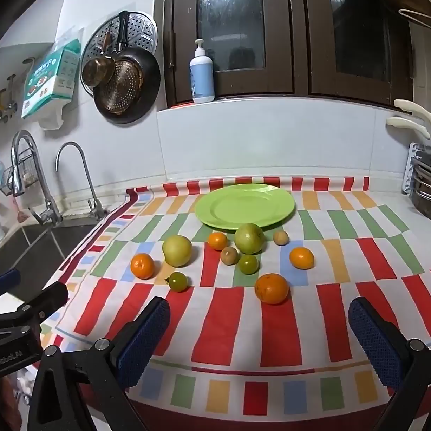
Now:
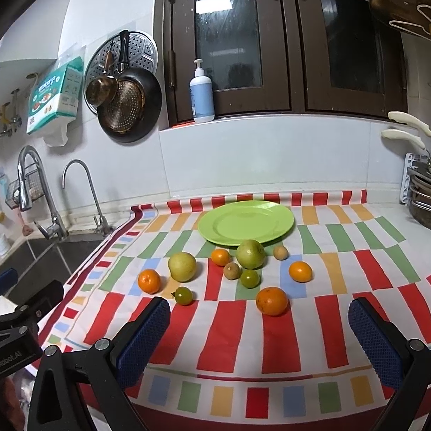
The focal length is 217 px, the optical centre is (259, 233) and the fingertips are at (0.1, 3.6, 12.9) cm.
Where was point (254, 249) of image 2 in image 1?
[253, 233]
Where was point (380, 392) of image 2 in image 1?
[385, 389]
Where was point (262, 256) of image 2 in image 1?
[262, 240]
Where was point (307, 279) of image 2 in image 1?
[308, 266]
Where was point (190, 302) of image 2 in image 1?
[185, 289]
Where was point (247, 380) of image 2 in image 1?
[244, 374]
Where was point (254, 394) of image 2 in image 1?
[253, 389]
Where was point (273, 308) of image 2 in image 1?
[273, 296]
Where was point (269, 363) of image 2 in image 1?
[268, 355]
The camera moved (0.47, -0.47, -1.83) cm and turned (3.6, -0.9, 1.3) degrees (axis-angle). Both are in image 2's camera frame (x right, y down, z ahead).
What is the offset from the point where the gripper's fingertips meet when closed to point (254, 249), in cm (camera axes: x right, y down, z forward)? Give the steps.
Match in image 1: (253, 233)
Lens distortion: small
Corrected for the turn = (253, 233) rotated by (-3.6, 0.9, -1.3) degrees = (257, 247)
Shift in x = 257 − 254 = 3 px, too small to triangulate
Depth by eye ≈ 35.0 cm
Right of the camera = (x − centre x) × depth ÷ focal length = (254 − 259) × 35.0 ÷ 217 = -0.8 cm
Down from the camera = (y − centre y) × depth ÷ focal length = (249 − 233) × 35.0 ÷ 217 = 2.6 cm
From the fingertips = (right, down, depth) − fingertips = (-0.8, 2.6, 35.0) − (0.1, 3.6, 12.9) = (-0.9, -1.0, 22.1) cm
Would closing now pinch that exact spot? no
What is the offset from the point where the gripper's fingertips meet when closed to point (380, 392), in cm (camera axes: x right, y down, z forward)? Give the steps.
Match in image 1: (385, 389)
Lens distortion: too large to triangulate
Depth by eye ≈ 15.8 cm
Right of the camera ≈ 13.1 cm
Down from the camera ≈ 17.1 cm
From the fingertips = (right, down, depth) − fingertips = (13.1, 17.1, 15.8) − (0.1, 3.6, 12.9) = (13.0, 13.5, 2.9) cm
Would closing now pinch that exact spot? no
